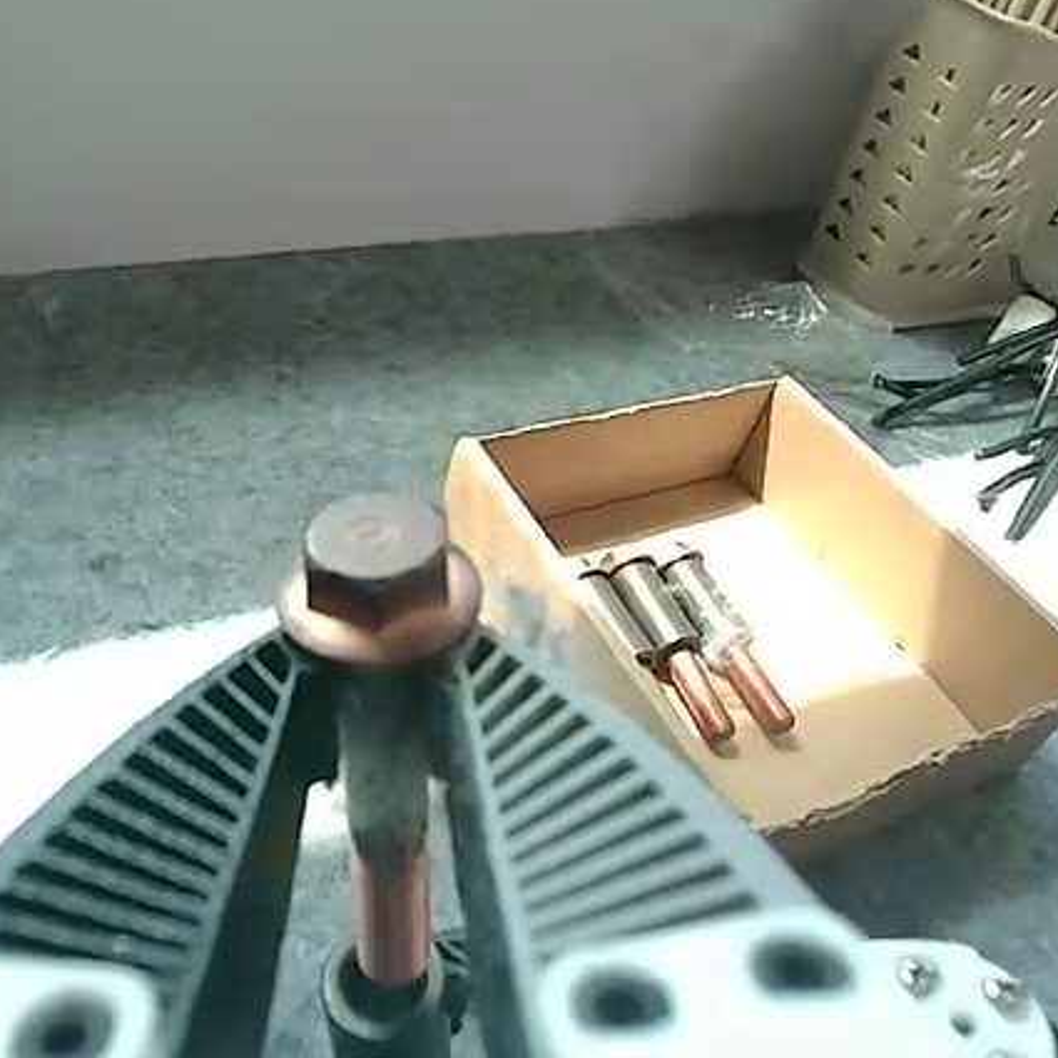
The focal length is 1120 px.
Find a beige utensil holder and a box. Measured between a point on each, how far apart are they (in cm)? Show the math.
Beige utensil holder: pixel (997, 113), depth ≈ 49.5 cm
Box: pixel (972, 598), depth ≈ 37.6 cm
Difference across the image ≈ 21.0 cm
Depth difference = 49.5 - 37.6 = 11.9 cm
Total distance = √(difference across the image² + depth difference²) = √(21.0² + 11.9²) = 24.1 cm
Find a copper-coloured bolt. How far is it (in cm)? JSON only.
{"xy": [377, 576], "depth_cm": 11.0}
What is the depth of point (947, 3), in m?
0.485
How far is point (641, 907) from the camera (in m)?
0.081
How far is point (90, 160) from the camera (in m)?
0.462
